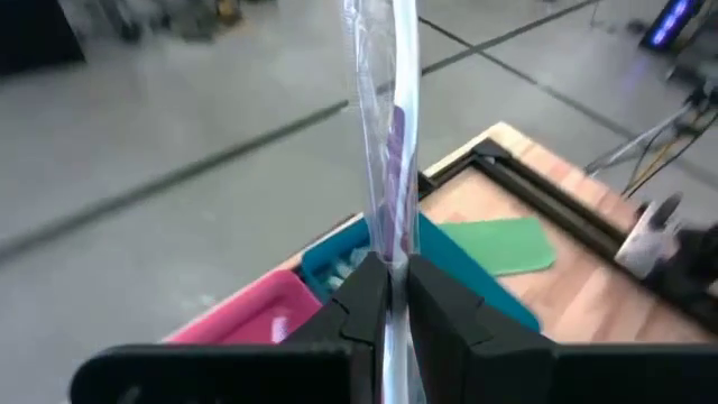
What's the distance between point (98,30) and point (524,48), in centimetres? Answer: 313.4
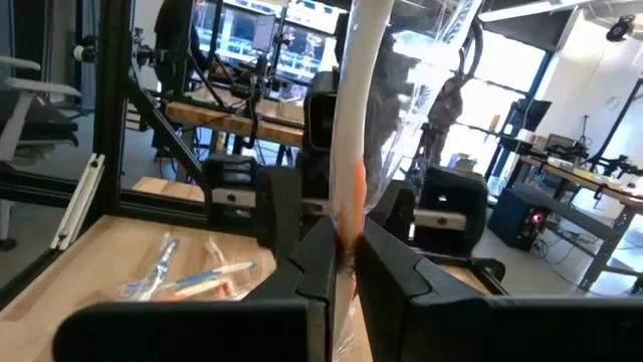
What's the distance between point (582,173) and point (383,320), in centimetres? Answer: 363.9
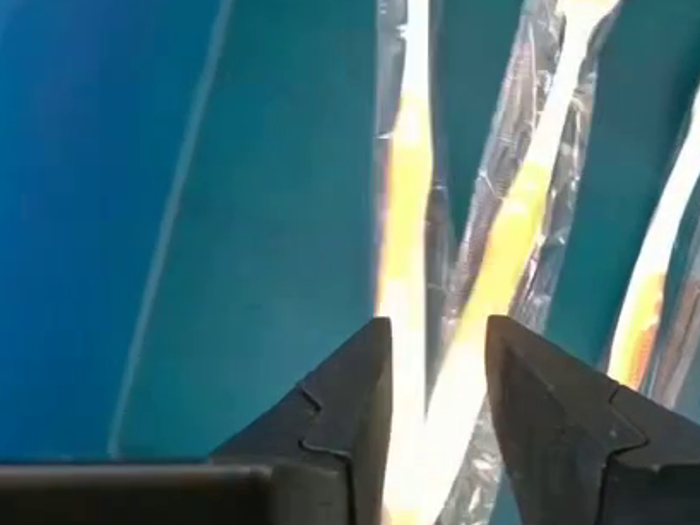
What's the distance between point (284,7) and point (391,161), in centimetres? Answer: 5.3
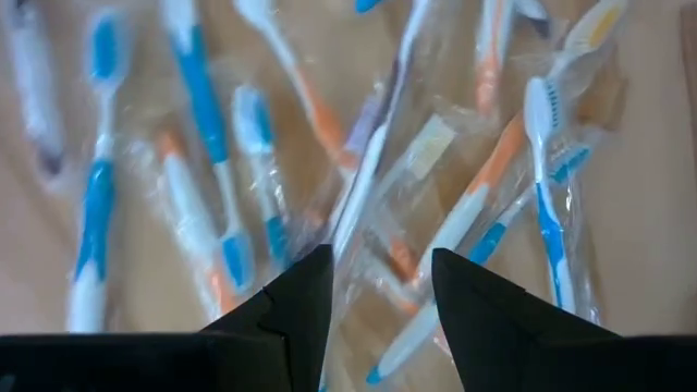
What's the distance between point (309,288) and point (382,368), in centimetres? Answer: 15.9
